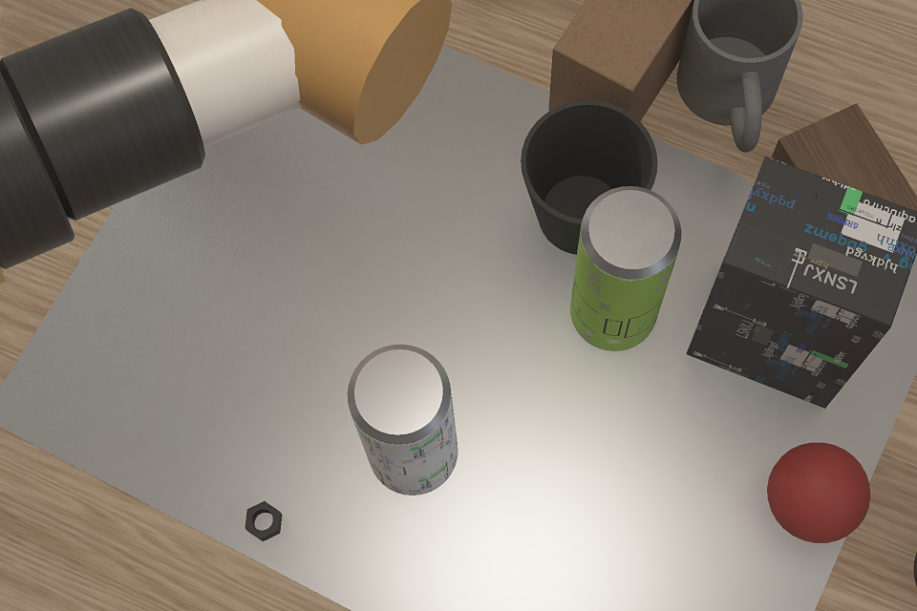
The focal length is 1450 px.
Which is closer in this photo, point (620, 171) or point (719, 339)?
point (719, 339)

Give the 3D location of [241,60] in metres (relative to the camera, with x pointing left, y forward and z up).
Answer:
(0.086, 0.573, 0.097)

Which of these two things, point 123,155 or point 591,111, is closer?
point 123,155

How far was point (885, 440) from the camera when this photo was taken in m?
0.857

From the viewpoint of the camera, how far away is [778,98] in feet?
3.060

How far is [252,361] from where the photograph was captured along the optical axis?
88.4 cm

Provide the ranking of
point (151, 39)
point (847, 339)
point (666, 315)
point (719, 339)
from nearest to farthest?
1. point (151, 39)
2. point (847, 339)
3. point (719, 339)
4. point (666, 315)

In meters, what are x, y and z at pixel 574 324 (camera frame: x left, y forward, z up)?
(-0.070, 0.876, -0.011)

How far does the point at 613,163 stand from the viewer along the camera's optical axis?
0.889 meters

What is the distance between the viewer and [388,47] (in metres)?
0.572

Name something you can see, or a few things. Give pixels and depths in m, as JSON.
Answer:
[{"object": "cup", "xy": [583, 163], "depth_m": 0.902}, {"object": "ball", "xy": [819, 493], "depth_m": 0.791}]

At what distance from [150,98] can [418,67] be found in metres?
0.120

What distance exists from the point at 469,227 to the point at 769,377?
0.206m

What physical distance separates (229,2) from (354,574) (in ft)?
1.249

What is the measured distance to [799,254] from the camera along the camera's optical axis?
73.1 cm

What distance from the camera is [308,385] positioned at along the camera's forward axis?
2.879 ft

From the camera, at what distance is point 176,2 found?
0.968m

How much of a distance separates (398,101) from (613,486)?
325 mm
